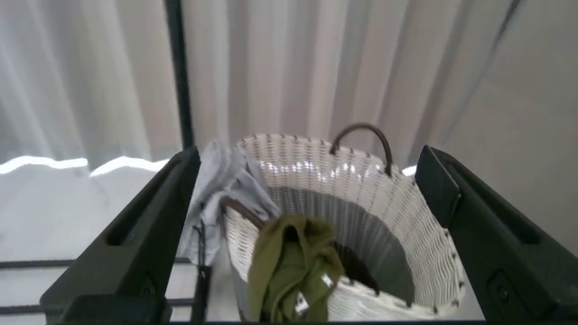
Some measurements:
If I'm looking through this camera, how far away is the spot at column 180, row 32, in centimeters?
49

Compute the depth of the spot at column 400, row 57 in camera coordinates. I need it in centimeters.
117

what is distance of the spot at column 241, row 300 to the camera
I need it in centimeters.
59

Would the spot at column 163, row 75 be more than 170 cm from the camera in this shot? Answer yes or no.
no

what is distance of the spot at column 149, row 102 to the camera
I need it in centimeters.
119

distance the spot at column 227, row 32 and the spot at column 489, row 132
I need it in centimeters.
99

